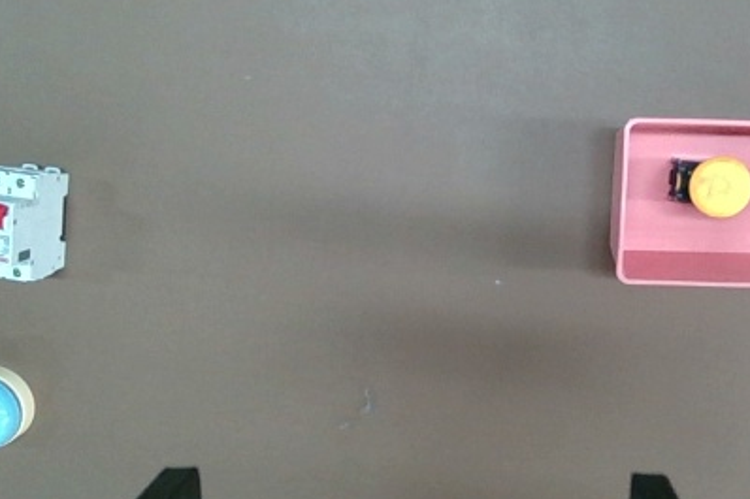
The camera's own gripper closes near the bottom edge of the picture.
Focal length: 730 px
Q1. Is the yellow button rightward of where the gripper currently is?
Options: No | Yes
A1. Yes

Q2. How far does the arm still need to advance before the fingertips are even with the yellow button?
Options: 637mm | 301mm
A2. 301mm

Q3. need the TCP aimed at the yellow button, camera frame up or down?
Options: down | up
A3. up

